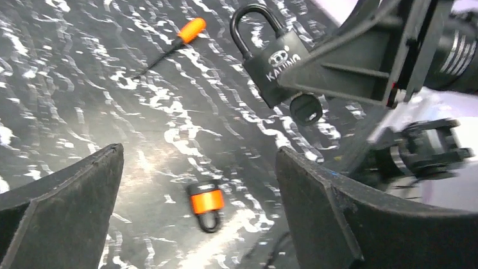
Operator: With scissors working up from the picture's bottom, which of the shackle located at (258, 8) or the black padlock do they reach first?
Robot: the black padlock
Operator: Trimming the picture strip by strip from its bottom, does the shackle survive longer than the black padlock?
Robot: yes
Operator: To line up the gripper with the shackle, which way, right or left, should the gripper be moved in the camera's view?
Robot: right
